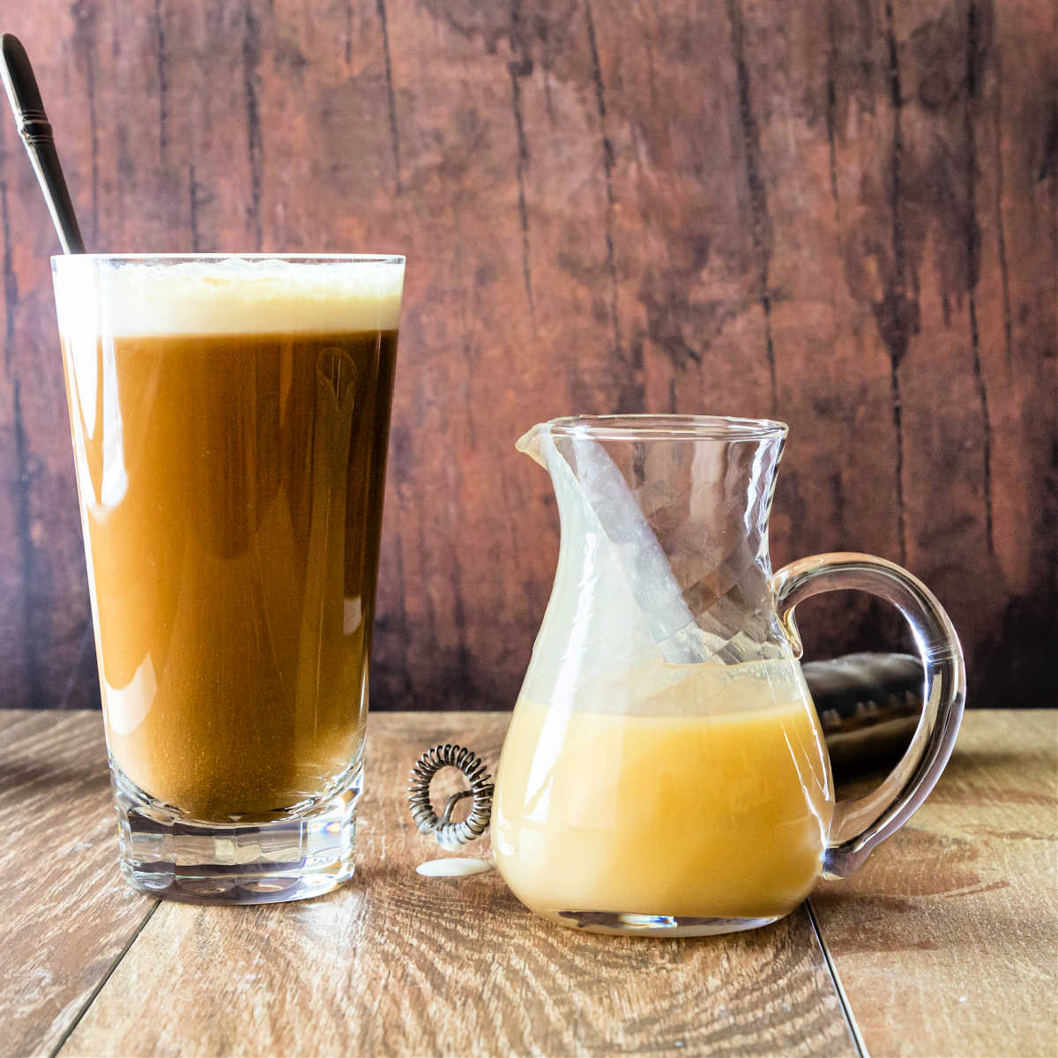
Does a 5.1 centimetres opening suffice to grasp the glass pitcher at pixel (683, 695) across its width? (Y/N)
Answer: N
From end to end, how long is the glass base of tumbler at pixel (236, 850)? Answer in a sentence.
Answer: At its longest, the glass base of tumbler at pixel (236, 850) measures roughly 5.6 centimetres.
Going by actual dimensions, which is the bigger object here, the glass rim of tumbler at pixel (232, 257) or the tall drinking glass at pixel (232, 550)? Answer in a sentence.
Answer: In actual size, the bigger of the tall drinking glass at pixel (232, 550) and the glass rim of tumbler at pixel (232, 257) is the tall drinking glass.
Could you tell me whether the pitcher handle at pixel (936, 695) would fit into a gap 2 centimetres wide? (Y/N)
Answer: N
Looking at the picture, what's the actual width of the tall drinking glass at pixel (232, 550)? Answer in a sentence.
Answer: The width of the tall drinking glass at pixel (232, 550) is 6.8 centimetres.
